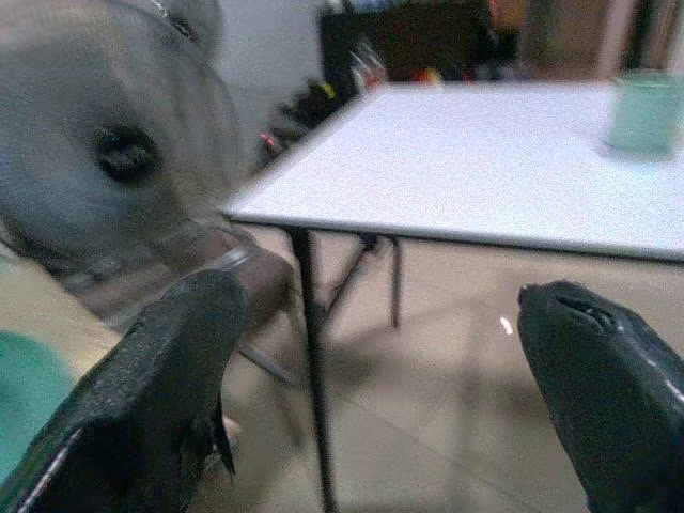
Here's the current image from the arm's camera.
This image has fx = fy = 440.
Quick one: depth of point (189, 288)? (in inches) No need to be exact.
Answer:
3 in
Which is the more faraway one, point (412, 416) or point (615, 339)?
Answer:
point (412, 416)
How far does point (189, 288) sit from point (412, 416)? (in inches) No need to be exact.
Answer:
38 in
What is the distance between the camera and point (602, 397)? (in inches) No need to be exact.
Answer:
3 in
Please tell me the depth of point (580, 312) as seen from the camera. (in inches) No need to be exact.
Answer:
3 in
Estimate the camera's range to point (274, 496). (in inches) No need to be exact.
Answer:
34 in
